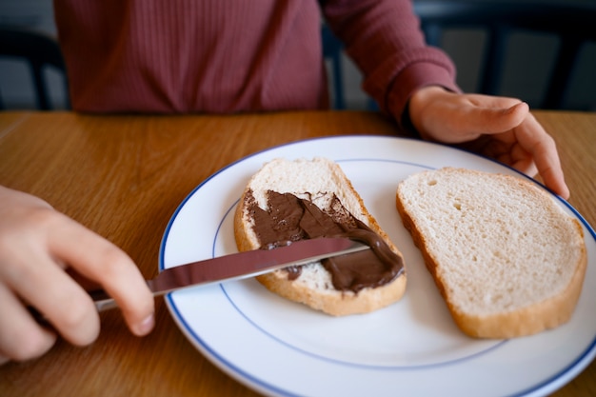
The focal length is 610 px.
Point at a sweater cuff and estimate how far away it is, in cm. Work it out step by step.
Pixel: (413, 85)
Edge pixels: (389, 112), (442, 67)
Size in pixels = √((442 - 389)² + (112 - 67)²) = 70 px
Actual size ≈ 5.2 cm
Distance from the camera = focal length × actual size / size in pixels = 610 × 5.2 / 70 = 45.3 cm
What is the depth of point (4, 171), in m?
0.415
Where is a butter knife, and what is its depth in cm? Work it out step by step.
Pixel: (240, 266)
Edge pixels: (91, 296), (367, 247)
Size in pixels = √((367 - 91)² + (296 - 247)²) = 280 px
Actual size ≈ 13.9 cm
Distance from the camera = focal length × actual size / size in pixels = 610 × 13.9 / 280 = 30.3 cm
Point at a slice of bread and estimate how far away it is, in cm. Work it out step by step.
Pixel: (495, 249)
Edge pixels: (407, 177), (571, 314)
Size in pixels = √((571 - 407)² + (314 - 177)²) = 214 px
Actual size ≈ 11.3 cm
Distance from the camera = focal length × actual size / size in pixels = 610 × 11.3 / 214 = 32.2 cm
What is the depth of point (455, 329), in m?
0.292
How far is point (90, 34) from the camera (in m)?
0.485
